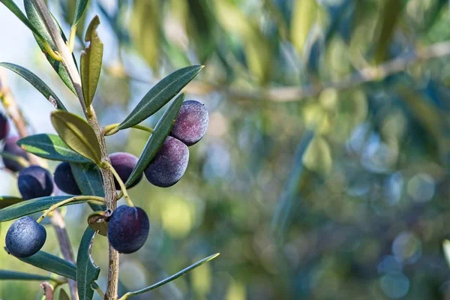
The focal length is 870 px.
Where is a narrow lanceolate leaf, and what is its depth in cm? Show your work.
Pixel: (157, 139)
Edge pixels: (128, 186), (183, 94)
Span in pixels = sqrt((183 - 128)**2 + (186 - 94)**2) = 107 px
Actual span ~ 4.0 cm
Distance = focal length * actual span / span in pixels = 870 * 4.0 / 107 = 32.5 cm
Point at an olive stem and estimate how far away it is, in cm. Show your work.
Pixel: (67, 202)
Edge pixels: (36, 220), (103, 198)
Span in pixels = sqrt((103 - 36)**2 + (220 - 198)**2) = 71 px
Actual span ~ 2.7 cm
Distance = focal length * actual span / span in pixels = 870 * 2.7 / 71 = 33.1 cm
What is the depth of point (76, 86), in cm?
32.7
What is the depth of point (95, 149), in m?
0.316
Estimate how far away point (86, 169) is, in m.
0.371
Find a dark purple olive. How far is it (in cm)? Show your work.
Pixel: (168, 163)
Edge pixels: (155, 184), (181, 142)
Span in pixels = sqrt((181 - 155)**2 + (184 - 142)**2) = 49 px
Actual span ~ 1.9 cm
Distance = focal length * actual span / span in pixels = 870 * 1.9 / 49 = 33.7 cm
